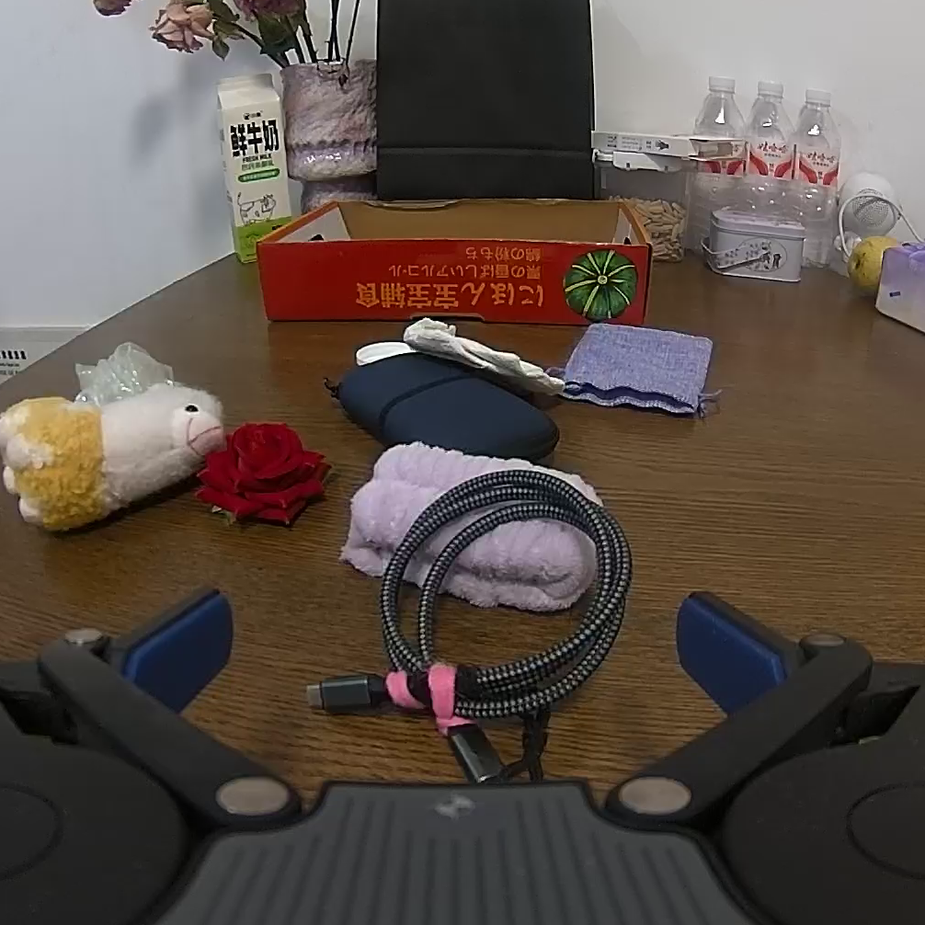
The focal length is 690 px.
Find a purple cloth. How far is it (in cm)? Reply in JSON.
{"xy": [616, 366], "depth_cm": 45.1}
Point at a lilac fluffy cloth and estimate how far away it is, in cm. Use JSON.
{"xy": [524, 565], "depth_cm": 24.0}
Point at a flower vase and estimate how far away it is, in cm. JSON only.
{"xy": [325, 97], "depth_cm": 71.6}
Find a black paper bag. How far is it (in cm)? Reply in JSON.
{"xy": [483, 67], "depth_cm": 67.8}
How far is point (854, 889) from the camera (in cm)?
3.9
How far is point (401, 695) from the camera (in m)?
0.199
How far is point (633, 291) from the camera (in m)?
0.516
